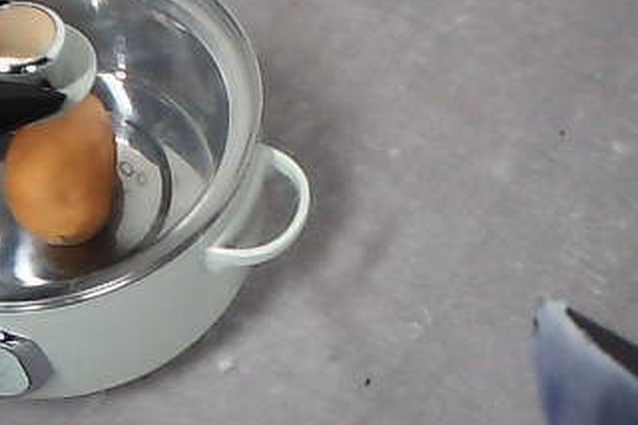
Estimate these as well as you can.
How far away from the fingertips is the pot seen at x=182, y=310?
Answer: about 13.6 inches
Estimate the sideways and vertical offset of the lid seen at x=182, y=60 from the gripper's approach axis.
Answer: left: 1.6 inches; down: 2.8 inches
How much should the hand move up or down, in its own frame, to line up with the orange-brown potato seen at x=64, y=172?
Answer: down: 4.6 inches
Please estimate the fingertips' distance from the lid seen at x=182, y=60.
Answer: about 15.8 inches
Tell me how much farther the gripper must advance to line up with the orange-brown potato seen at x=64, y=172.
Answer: about 13.2 inches
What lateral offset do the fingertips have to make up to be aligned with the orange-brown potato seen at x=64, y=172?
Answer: left: 4.0 inches
